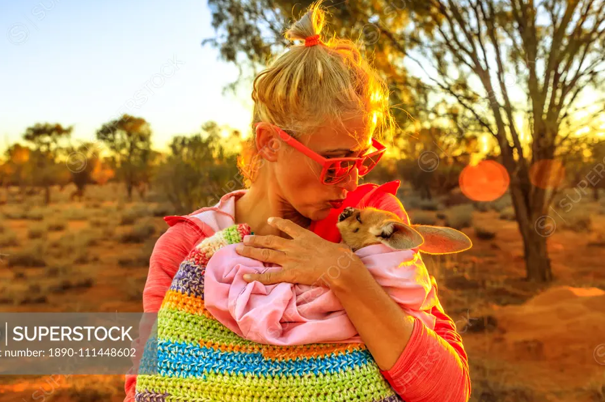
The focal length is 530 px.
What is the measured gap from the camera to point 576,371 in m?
7.88

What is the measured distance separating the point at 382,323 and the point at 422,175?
21.7 metres

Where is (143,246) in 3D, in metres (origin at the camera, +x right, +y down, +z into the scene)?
(-4.65, 1.34, 15.65)

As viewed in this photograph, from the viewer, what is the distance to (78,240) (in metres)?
16.6

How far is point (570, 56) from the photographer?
10154 mm

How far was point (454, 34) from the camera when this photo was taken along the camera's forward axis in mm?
10812

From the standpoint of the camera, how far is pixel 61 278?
539 inches

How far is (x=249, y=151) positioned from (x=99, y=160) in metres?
22.9

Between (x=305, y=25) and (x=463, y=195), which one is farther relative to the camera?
(x=463, y=195)

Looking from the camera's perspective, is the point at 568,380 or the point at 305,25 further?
the point at 568,380

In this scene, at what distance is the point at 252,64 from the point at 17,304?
25.6 feet

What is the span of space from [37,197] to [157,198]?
5.56 m

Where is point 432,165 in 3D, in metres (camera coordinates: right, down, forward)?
(4.67, -1.30, 19.20)

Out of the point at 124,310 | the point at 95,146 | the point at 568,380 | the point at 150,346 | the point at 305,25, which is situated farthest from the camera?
the point at 95,146

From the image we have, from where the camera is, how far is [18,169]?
2247 cm

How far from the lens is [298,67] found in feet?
7.42

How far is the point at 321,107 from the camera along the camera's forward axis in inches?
85.8

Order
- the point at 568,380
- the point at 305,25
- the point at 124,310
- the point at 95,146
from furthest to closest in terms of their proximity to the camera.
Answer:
the point at 95,146 → the point at 124,310 → the point at 568,380 → the point at 305,25

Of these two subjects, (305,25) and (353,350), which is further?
(305,25)

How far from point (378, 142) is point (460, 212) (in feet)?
59.6

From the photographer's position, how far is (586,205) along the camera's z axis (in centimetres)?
2341

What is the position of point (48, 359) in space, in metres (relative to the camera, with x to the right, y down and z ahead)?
(-4.30, 2.69, 9.05)

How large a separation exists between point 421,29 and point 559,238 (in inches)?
392
